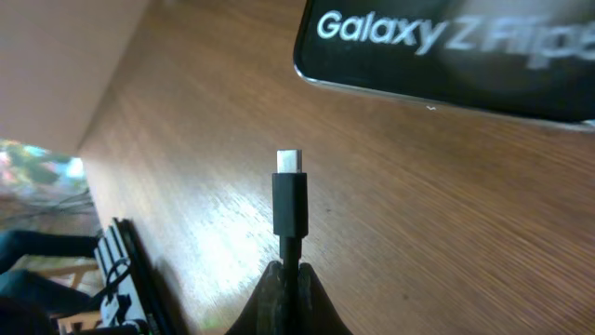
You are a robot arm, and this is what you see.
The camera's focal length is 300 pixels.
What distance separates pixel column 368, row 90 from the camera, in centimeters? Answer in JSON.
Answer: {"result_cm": 7.2}
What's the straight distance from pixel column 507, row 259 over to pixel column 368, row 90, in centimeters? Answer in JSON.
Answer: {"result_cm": 14.8}
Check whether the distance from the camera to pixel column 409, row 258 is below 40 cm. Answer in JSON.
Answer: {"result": true}
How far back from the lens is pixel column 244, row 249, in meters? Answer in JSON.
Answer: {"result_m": 0.279}
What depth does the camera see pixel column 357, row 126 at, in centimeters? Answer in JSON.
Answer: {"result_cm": 23.9}
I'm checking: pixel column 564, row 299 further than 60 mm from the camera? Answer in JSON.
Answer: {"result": true}
